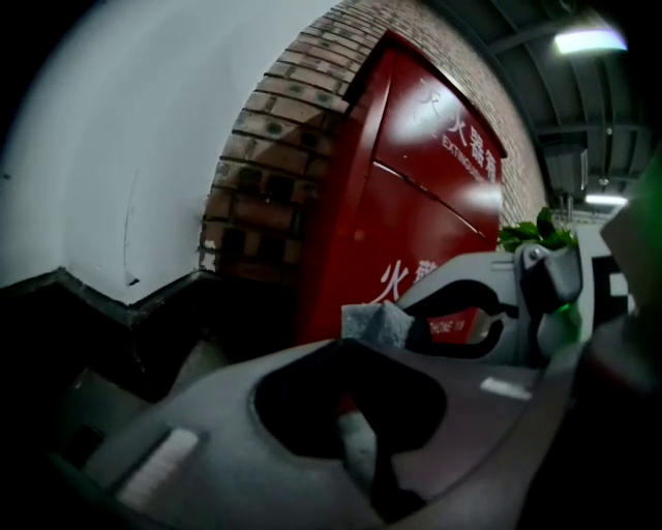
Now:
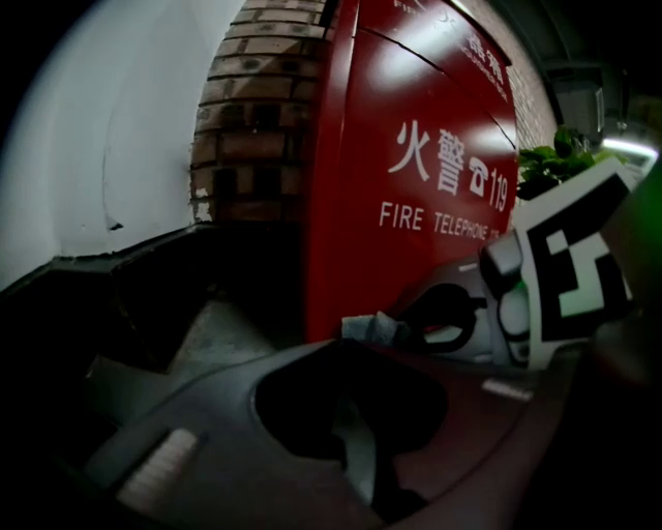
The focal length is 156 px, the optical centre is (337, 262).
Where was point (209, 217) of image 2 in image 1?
[213, 268]
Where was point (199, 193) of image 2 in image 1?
[207, 243]
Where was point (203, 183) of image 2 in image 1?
[212, 236]
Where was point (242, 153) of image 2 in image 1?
[253, 219]
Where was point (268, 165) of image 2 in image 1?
[275, 235]
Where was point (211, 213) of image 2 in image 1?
[215, 265]
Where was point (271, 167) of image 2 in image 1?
[277, 237]
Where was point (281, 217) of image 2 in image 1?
[278, 282]
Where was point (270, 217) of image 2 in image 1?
[268, 280]
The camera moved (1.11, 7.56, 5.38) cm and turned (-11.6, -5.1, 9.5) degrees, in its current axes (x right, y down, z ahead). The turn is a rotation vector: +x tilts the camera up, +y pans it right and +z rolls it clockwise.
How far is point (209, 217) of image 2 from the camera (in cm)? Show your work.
Same point in image 1: (213, 268)
Lens distortion: too large to triangulate
Depth ≈ 23.4 cm
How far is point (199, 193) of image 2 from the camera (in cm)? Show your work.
Same point in image 1: (207, 243)
Lens distortion: too large to triangulate
Depth ≈ 21.3 cm
